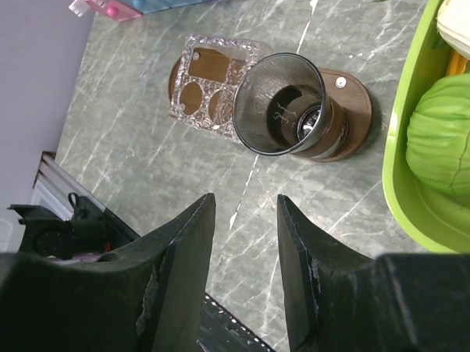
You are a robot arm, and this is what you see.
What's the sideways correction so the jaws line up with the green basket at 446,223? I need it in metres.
right by 0.175 metres
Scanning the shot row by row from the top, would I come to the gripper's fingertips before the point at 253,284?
yes
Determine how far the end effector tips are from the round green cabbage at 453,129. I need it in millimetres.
157 millimetres
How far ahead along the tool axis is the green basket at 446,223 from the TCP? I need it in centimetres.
5.1 centimetres
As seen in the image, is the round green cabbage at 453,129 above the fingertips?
yes
